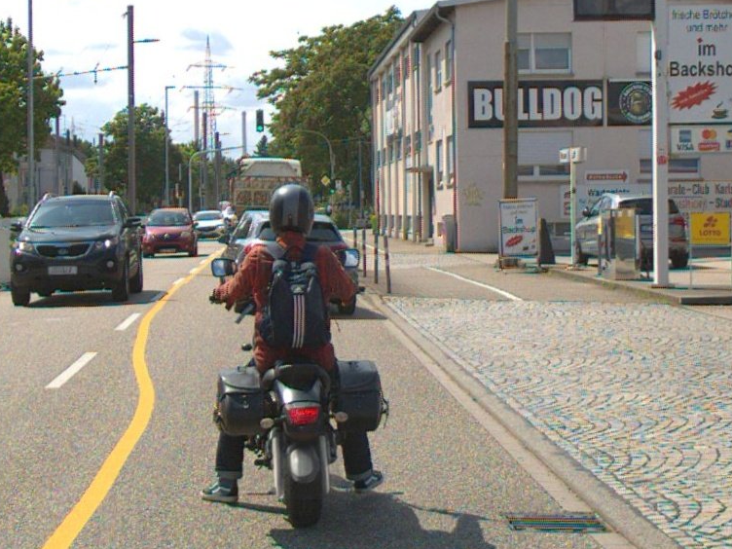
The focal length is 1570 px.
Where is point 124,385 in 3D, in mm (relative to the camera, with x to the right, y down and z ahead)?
(-2111, 920, 13663)

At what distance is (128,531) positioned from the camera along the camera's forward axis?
24.8 ft

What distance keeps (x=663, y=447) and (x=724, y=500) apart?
1734 mm

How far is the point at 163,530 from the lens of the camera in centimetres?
755

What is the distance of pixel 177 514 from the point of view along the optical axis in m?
8.06

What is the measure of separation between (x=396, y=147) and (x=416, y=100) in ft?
29.2

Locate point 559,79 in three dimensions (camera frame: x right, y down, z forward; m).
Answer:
(6.06, -5.86, 49.42)

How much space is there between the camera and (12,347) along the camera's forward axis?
17427mm

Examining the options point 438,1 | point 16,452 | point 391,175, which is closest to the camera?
point 16,452

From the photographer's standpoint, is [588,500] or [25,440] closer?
[588,500]

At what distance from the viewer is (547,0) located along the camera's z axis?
162ft

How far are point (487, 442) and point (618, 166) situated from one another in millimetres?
39845

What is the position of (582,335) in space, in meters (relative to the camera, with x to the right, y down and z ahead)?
(2.45, 0.66, 17.97)

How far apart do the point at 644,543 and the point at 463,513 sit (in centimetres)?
106

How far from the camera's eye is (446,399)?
42.6 ft

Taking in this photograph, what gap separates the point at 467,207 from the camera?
162 feet

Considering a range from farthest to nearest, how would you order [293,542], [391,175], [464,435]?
[391,175], [464,435], [293,542]

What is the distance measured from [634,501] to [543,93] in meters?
41.8

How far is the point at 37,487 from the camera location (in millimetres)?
8756

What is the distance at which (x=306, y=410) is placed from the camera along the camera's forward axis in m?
7.35

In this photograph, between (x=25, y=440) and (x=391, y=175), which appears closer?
(x=25, y=440)

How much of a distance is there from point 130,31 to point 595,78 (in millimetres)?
26444

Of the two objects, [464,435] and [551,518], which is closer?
[551,518]
